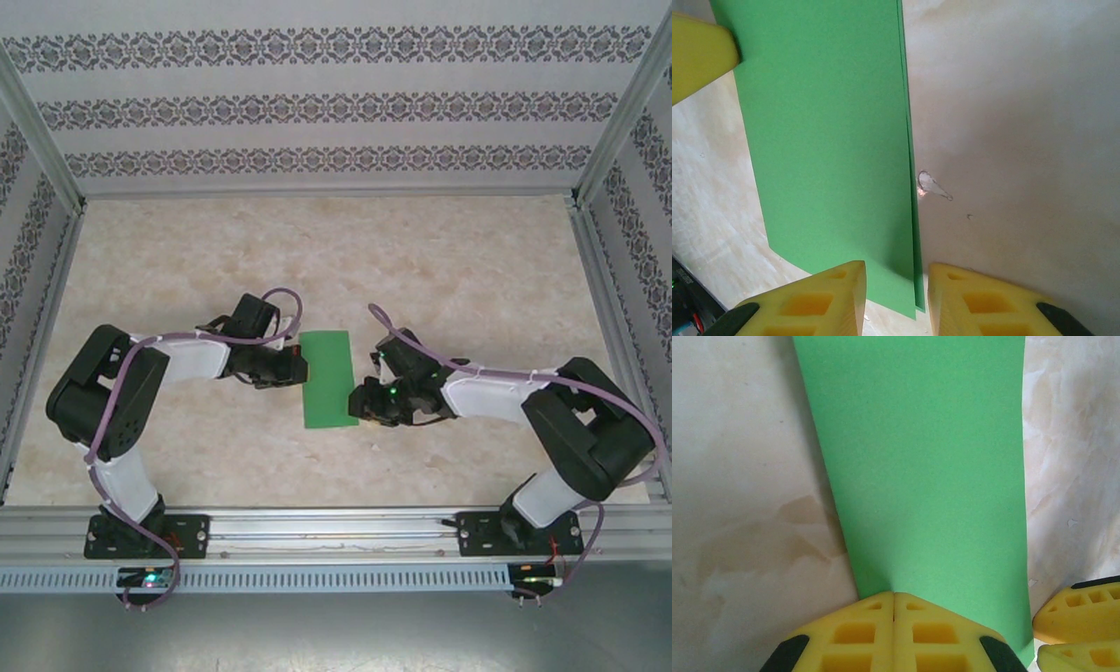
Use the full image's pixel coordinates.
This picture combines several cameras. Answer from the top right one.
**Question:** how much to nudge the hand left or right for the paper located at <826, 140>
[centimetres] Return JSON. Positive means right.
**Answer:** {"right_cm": -2.6}

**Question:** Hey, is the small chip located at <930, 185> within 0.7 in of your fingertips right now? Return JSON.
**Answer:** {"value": false}

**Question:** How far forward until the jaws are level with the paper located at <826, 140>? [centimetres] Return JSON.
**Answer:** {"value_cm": 2.9}

